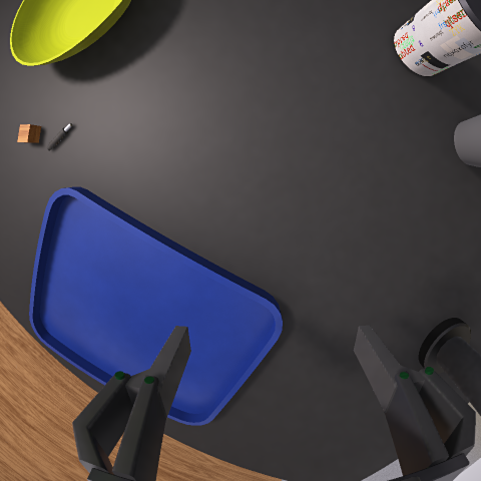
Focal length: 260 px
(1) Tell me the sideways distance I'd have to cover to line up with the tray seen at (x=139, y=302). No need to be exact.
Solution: left by 6 in
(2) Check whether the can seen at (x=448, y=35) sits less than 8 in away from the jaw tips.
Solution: no
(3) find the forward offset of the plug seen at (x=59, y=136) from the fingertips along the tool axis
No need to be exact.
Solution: approximately 4 in
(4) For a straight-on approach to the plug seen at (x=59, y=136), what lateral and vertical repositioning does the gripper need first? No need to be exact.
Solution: left by 9 in; up by 6 in
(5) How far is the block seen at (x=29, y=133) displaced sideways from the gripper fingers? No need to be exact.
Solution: left by 11 in
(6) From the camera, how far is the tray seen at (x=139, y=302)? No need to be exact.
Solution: approximately 11 in
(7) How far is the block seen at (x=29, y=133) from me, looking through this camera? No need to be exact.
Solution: approximately 8 in
